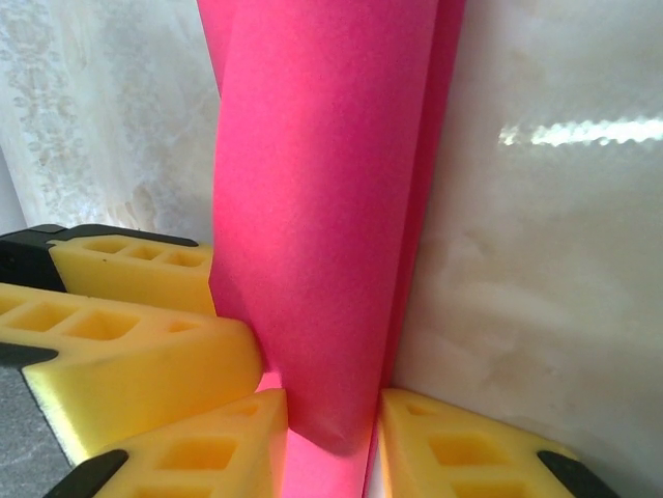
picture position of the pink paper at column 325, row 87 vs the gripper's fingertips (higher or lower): higher
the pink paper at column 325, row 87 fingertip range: 0.068 m
